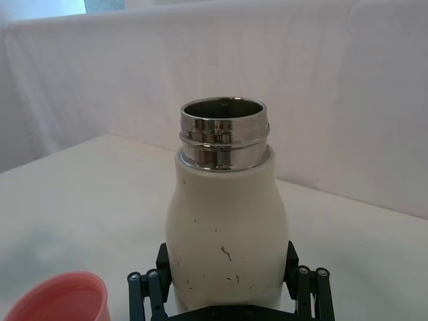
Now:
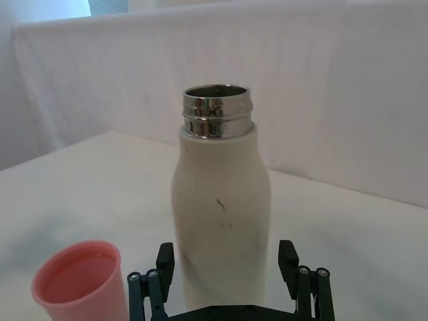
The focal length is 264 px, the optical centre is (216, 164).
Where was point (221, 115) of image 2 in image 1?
[230, 142]
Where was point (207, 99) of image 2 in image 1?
[212, 120]
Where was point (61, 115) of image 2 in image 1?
[54, 117]
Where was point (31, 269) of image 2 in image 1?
[11, 295]
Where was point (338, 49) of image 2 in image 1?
[351, 52]
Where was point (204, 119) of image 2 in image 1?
[207, 146]
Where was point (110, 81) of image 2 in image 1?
[105, 83]
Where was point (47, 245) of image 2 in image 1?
[31, 266]
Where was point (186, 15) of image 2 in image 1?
[185, 14]
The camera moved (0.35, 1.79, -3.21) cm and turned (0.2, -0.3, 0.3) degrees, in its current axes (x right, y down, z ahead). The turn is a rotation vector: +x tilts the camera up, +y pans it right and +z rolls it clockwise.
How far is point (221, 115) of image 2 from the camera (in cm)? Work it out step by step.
Same point in image 1: (230, 142)
Lens distortion: small
With the camera's turn undone = (230, 142) rotated by (-0.2, 0.3, -0.3) degrees = (231, 143)
Parallax in y = 143 - 115 = 28 px
Pixels from centre = 143 - 164 = -21 px
Depth = (focal length * move down - pixels from centre * move ahead) / parallax = (264 * 1.79 - (-21) * (-3.21)) / 28 = (472.56 - 67.41) / 28 = 405.15 / 28 = 14.5 cm
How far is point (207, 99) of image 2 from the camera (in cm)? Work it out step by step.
Same point in image 1: (212, 120)
Lens distortion: small
With the camera's turn undone = (212, 120) rotated by (-0.2, 0.3, -0.3) degrees = (213, 121)
Parallax in y = 121 - 99 = 22 px
Pixels from centre = 121 - 164 = -43 px
Depth = (focal length * move down - pixels from centre * move ahead) / parallax = (264 * 1.79 - (-43) * (-3.21)) / 22 = (472.56 - 138.03) / 22 = 334.53 / 22 = 15.2 cm
